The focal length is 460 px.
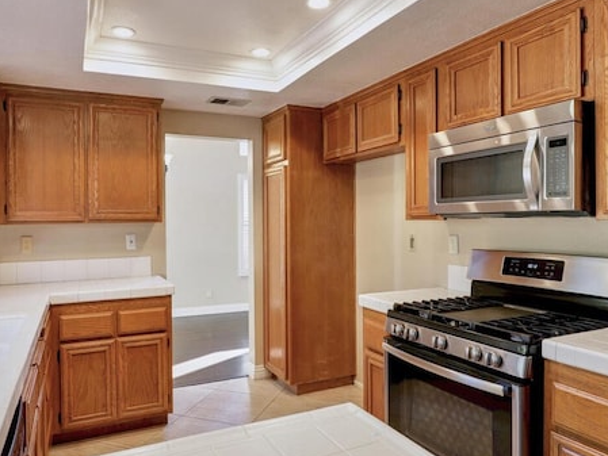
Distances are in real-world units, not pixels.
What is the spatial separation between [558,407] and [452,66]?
1.64m

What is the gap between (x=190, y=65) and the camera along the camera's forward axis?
2.84 m

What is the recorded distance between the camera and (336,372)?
3.69 meters

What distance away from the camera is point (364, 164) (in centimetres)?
365

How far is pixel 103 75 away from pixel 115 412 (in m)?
2.05

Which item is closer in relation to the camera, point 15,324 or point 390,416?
point 15,324

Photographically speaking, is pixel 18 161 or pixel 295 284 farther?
pixel 295 284

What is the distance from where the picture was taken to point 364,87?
3.05m

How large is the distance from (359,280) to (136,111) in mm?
2101

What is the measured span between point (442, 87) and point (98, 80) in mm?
2028

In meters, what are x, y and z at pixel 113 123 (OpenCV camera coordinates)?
(-1.33, -0.72, 3.13)

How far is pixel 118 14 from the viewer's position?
225 centimetres

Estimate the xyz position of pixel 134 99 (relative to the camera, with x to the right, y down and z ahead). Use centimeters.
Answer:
(-120, -91, 318)

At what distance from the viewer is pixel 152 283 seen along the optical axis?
3084 mm

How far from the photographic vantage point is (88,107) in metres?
3.05

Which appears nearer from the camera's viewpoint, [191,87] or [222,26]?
[222,26]

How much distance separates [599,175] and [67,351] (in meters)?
2.80

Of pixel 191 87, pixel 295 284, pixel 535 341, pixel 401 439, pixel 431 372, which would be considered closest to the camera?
pixel 401 439

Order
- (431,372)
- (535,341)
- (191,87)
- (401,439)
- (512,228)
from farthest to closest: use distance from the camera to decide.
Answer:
(191,87), (512,228), (431,372), (535,341), (401,439)

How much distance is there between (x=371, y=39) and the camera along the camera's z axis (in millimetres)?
2287

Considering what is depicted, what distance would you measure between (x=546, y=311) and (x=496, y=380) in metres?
0.60

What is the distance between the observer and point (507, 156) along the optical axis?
2.12 meters

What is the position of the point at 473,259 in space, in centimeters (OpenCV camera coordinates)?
(93, 17, 263)
